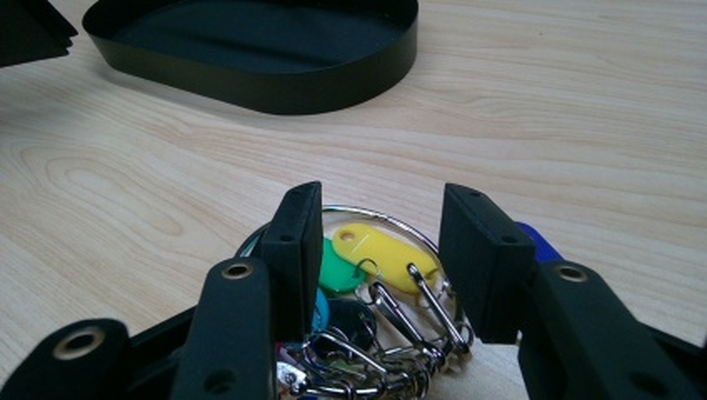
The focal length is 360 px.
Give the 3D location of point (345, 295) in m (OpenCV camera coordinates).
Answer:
(-0.003, 0.039, 0.146)

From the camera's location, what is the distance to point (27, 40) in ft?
0.762

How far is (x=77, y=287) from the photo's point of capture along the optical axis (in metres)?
0.164

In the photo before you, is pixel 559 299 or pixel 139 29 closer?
pixel 559 299

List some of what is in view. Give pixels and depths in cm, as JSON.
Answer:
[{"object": "yellow tag", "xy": [381, 245], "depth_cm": 15.5}]

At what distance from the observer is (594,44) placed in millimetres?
251

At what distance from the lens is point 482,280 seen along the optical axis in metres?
0.077

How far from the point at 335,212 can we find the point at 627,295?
0.123m

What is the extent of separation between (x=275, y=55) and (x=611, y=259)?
0.255 metres

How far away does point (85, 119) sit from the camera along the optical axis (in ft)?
0.834

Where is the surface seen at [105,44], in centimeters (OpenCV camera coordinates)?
(-18.8, -11.9, 27.4)

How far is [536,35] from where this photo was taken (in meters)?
0.266

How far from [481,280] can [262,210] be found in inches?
5.05

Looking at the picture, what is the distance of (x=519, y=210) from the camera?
0.548 feet

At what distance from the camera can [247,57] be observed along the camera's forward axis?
0.288 m

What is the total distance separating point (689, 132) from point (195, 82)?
294mm

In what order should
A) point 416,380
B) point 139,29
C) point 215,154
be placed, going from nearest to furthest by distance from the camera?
point 416,380 → point 215,154 → point 139,29

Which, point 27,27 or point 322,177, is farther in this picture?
point 27,27
